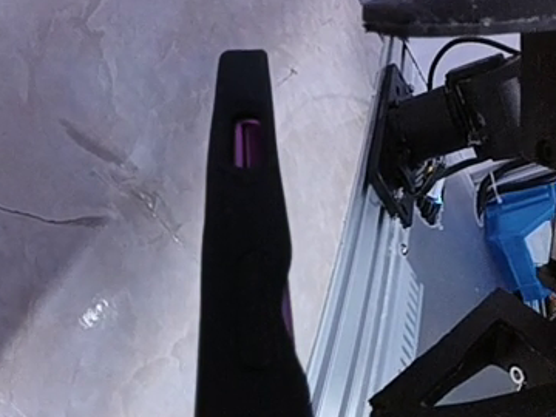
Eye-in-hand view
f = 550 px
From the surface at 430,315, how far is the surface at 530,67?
approximately 360mm
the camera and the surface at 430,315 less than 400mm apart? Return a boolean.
false
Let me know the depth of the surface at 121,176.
approximately 217mm
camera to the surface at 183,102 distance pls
approximately 264mm
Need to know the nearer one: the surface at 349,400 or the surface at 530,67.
the surface at 530,67
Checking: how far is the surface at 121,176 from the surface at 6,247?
approximately 64mm
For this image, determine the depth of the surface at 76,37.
approximately 213mm
